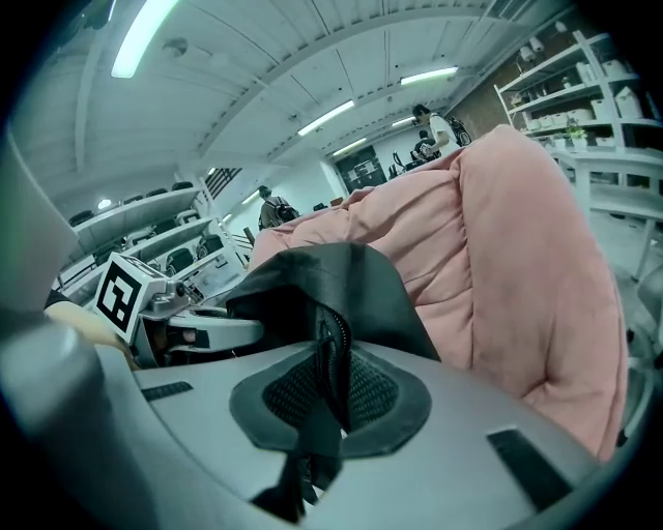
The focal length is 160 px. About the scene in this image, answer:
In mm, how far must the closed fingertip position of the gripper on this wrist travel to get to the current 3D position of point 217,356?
135

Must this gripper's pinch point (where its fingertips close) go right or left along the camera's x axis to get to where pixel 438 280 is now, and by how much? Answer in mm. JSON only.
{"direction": "right", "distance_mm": 173}

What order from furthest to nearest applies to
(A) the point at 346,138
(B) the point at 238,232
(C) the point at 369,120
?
1. (B) the point at 238,232
2. (A) the point at 346,138
3. (C) the point at 369,120

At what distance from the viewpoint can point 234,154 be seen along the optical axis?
8.789ft

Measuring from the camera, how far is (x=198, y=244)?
1589 mm

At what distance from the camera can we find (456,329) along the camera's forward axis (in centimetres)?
19.9

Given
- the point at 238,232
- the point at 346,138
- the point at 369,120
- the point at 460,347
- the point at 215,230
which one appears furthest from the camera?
the point at 238,232

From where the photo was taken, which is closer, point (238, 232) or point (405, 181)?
point (405, 181)

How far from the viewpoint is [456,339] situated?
7.71 inches

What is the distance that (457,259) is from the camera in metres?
0.204

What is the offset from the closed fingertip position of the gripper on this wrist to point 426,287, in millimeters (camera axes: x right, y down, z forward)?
(159, -15, 125)

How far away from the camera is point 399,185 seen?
0.783 feet

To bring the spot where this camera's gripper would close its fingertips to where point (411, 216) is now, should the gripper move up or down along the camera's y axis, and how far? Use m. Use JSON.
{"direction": "up", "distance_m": 0.126}

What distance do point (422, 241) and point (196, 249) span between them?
2348 mm

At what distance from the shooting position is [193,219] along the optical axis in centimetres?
158.0

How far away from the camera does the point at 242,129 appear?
2.137 metres

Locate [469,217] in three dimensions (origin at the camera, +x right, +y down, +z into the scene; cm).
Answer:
(20.2, -6.8, 18.3)

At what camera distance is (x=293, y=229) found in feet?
1.361

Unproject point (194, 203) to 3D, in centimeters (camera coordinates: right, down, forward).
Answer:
(-197.1, -86.5, 170.8)

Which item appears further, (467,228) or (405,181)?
(405,181)

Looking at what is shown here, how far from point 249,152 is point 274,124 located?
38.93 inches

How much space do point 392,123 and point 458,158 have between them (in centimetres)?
600.5

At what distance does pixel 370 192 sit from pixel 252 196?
5.708 meters

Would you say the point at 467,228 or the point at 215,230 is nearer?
the point at 467,228

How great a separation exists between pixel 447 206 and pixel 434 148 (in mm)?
2105

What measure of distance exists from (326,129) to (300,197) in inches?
88.35

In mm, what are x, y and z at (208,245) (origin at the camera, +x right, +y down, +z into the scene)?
(-1517, -224, 1611)
